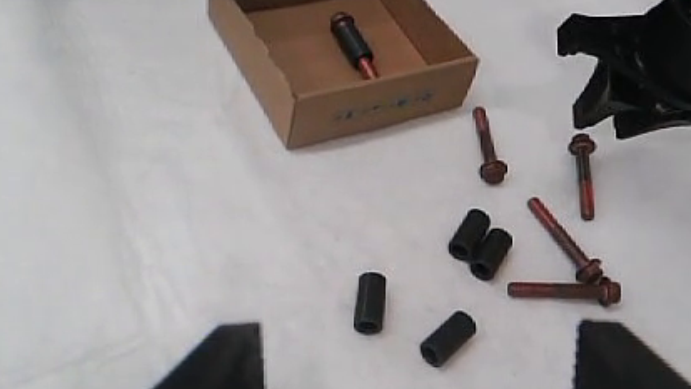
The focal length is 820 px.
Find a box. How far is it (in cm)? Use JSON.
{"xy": [272, 2], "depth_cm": 67.1}
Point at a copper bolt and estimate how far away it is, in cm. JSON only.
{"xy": [588, 269], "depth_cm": 55.3}
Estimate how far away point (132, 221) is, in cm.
51.5
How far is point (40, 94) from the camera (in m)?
0.559
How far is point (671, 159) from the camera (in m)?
0.670
